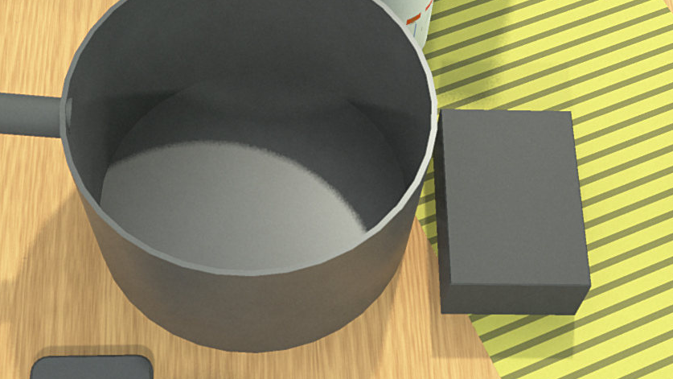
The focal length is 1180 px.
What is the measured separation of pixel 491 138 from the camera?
70.5 cm

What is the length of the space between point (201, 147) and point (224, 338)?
137mm

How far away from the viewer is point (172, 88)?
75.2 centimetres

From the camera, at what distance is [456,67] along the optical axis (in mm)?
782

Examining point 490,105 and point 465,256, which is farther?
point 490,105

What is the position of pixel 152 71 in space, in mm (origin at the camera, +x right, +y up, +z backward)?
(-113, 72, -724)

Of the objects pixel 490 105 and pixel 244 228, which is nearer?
pixel 244 228

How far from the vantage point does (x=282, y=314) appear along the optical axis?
631 mm

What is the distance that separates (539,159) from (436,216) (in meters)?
0.07

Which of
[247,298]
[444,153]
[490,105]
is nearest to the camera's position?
[247,298]

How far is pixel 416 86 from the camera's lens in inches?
26.07

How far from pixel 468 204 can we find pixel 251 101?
0.17 meters

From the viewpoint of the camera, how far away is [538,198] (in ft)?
2.25

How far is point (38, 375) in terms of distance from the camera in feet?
2.17

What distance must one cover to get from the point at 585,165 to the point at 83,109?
315 millimetres

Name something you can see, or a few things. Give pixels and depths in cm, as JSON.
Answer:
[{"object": "pot", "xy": [243, 155], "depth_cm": 73.9}, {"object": "box", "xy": [509, 213], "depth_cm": 68.1}]

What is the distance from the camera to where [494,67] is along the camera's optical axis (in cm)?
78.3

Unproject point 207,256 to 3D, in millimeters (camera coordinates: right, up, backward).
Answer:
(-77, -40, -705)
